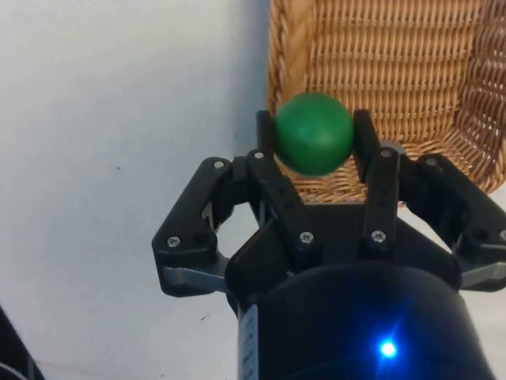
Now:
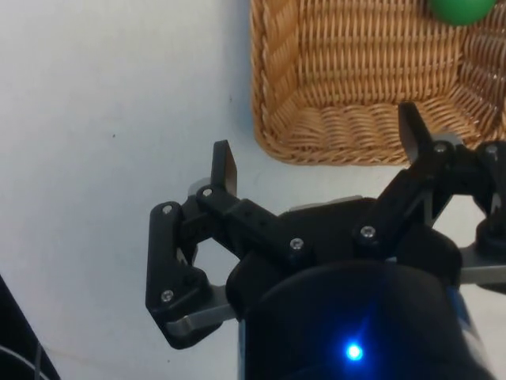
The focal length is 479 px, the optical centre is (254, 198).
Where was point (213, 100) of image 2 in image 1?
[218, 136]
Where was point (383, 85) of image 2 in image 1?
[384, 128]
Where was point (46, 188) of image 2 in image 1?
[45, 214]
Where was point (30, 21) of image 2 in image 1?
[36, 57]
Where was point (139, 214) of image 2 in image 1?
[138, 239]
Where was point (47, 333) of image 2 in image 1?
[40, 348]
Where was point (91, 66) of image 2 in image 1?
[97, 101]
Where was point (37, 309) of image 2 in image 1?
[30, 326]
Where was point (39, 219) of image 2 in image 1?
[36, 243]
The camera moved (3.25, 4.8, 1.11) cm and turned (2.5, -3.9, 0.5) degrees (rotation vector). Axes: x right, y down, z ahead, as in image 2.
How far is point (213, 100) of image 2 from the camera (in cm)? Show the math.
Same point in image 1: (218, 136)
Lens distortion: small
Without the rotation = (218, 136) rotated by (-2.5, 3.9, -0.5) degrees = (250, 157)
Disparity in y = 157 − 100 = 57 px
Pixels from centre = 157 − 198 = -41 px
Depth = (focal length × move down − pixels from centre × move ahead) ÷ disparity = (479 × 4.8 − (-41) × 1.11) ÷ 57 = (2299.2 − (-45.51)) ÷ 57 = 2344.71 ÷ 57 = 41.1 cm
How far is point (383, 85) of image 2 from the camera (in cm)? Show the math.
Same point in image 1: (384, 128)
Lens distortion: small
Without the rotation = (384, 128) rotated by (-2.5, 3.9, -0.5) degrees = (418, 147)
Disparity in y = 147 − 85 = 62 px
Pixels from centre = 147 − 198 = -51 px
Depth = (focal length × move down − pixels from centre × move ahead) ÷ disparity = (479 × 4.8 − (-51) × 1.11) ÷ 62 = (2299.2 − (-56.61)) ÷ 62 = 2355.81 ÷ 62 = 38.0 cm
